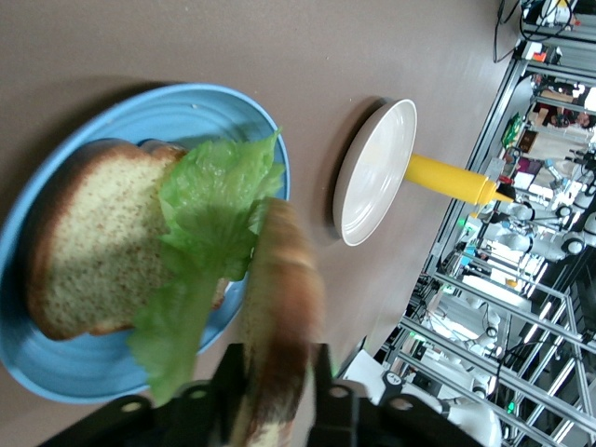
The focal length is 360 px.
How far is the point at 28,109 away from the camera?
146 mm

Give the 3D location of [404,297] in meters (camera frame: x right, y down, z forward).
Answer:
(0.406, 0.275, 1.413)

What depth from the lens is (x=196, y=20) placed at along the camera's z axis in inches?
7.61

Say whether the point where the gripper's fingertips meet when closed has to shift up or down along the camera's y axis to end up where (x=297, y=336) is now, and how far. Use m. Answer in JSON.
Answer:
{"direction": "up", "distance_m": 0.021}

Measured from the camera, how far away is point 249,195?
211 mm

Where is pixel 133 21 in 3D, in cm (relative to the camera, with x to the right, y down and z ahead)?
(-7.8, -9.6, 16.7)

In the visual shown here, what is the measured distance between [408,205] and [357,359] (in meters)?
0.444

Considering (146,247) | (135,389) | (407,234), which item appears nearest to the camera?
(146,247)

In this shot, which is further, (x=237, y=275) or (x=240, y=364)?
(x=237, y=275)

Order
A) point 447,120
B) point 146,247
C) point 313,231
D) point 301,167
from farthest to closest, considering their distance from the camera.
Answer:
point 447,120
point 313,231
point 301,167
point 146,247

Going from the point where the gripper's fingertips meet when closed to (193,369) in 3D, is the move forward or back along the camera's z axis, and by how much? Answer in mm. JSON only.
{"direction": "forward", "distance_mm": 24}

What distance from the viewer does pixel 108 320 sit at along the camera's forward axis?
0.192 meters

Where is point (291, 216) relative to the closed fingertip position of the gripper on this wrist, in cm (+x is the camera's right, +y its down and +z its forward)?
(0.5, -6.8, 3.2)

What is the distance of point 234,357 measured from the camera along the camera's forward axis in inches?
5.75

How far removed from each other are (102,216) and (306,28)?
203 mm

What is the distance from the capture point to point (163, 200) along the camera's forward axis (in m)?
0.180

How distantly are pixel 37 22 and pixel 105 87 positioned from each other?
3.4 cm

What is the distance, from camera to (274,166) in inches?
10.03

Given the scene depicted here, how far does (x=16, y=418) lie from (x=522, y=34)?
153.7cm

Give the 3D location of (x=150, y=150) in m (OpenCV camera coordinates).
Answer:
(-0.077, -0.039, 0.183)

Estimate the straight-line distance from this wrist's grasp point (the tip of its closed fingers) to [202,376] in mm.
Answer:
219

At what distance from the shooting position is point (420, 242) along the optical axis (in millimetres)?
1181

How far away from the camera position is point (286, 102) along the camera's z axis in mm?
288

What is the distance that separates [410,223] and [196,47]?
0.779 m

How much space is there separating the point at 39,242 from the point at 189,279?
67mm

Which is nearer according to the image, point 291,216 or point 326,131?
point 291,216
